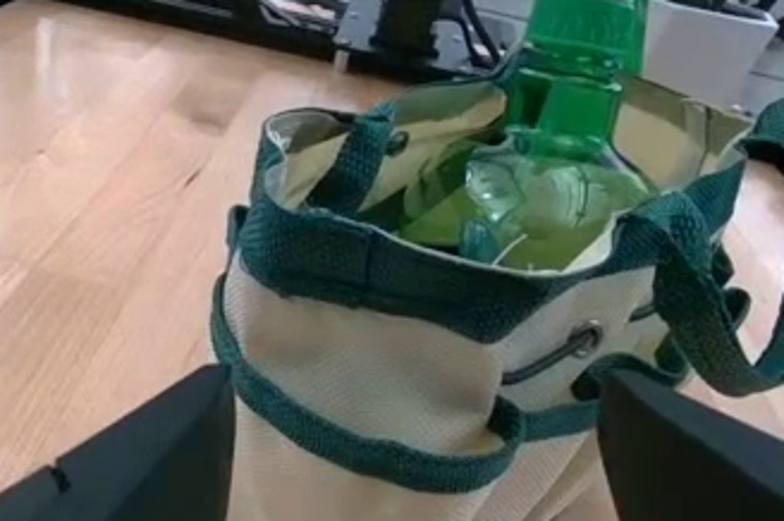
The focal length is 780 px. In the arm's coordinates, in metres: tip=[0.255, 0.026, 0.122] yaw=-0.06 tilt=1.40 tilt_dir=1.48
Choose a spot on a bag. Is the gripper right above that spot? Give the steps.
Bag: at (417, 357)
Going straight down, the gripper lands: below the image
Offset right in the image: about 0.007 m
Offset up in the image: about 0.039 m
Image right, in the arm's axes = (cos(yaw), sin(yaw)) = (cos(-0.06), sin(-0.06)) = (0.998, -0.060)
Image up, in the arm's axes = (-sin(yaw), cos(yaw)) = (0.060, 0.998)
Move = offset right * image right + offset up * image up = 0.007 * (0.998, -0.060) + 0.039 * (0.060, 0.998) = (0.009, 0.039) m
Goal = tip + move = (0.255, 0.026) + (0.009, 0.039) = (0.264, 0.065) m
Length of the move = sqrt(0.009^2 + 0.039^2) = 0.040 m
Lined up (within 0.02 m)? 0.040 >= 0.02, so no
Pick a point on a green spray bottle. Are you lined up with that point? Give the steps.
Green spray bottle: at (572, 68)
Going straight down, the gripper lands: below the image
Offset right in the image: about 0.041 m
Offset up in the image: about 0.112 m
Image right, in the arm's axes = (cos(yaw), sin(yaw)) = (cos(-0.06), sin(-0.06)) = (0.998, -0.060)
Image up, in the arm's axes = (-sin(yaw), cos(yaw)) = (0.060, 0.998)
Move = offset right * image right + offset up * image up = 0.041 * (0.998, -0.060) + 0.112 * (0.060, 0.998) = (0.048, 0.109) m
Goal = tip + move = (0.255, 0.026) + (0.048, 0.109) = (0.303, 0.135) m
Length of the move = sqrt(0.048^2 + 0.109^2) = 0.119 m
Lined up (within 0.02 m)? 0.119 >= 0.02, so no
